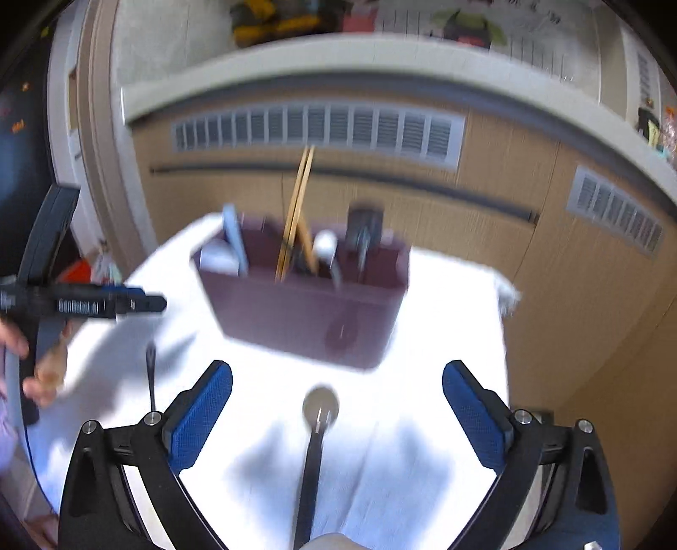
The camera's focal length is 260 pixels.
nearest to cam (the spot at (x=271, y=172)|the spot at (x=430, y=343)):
the spot at (x=430, y=343)
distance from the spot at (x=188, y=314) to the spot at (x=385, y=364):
25 cm
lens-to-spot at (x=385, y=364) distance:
26 cm
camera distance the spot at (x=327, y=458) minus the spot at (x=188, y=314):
-12 cm
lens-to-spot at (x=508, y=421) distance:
6 cm
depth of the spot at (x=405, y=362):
26 cm
